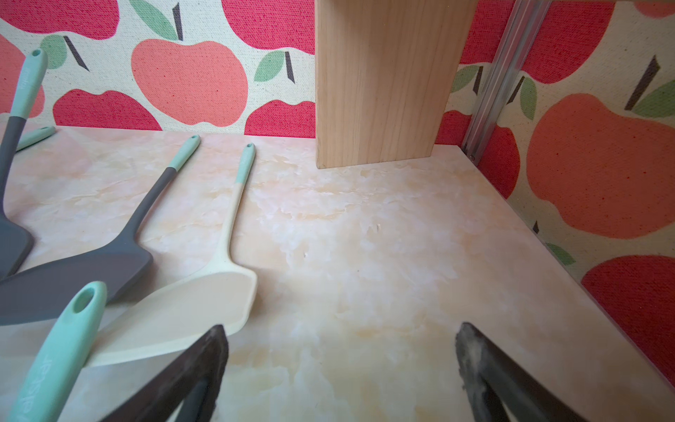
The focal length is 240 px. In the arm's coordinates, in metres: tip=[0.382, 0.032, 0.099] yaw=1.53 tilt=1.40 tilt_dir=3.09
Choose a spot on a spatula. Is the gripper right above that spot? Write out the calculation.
Spatula: pixel (162, 323)
Going straight down, the gripper lands at: (330, 412)
Error right in the picture ≈ -0.104 m
Error up in the picture ≈ 0.027 m
Picture right, in the arm's axes = (cos(yaw), sin(yaw)) = (cos(1.53), sin(1.53)) = (0.041, 0.999)
Picture up, in the arm's axes = (-sin(yaw), cos(yaw)) = (-0.999, 0.041)
Move = error right × picture right + error up × picture up = -0.104 × (0.041, 0.999) + 0.027 × (-0.999, 0.041) = (-0.031, -0.103) m
Goal = tip + move = (0.382, 0.032) + (-0.031, -0.103) = (0.351, -0.071) m
Distance to move = √((-0.031)² + (-0.103)²) = 0.108 m
Lined up (within 0.02 m)? 0.108 ≥ 0.02, so no
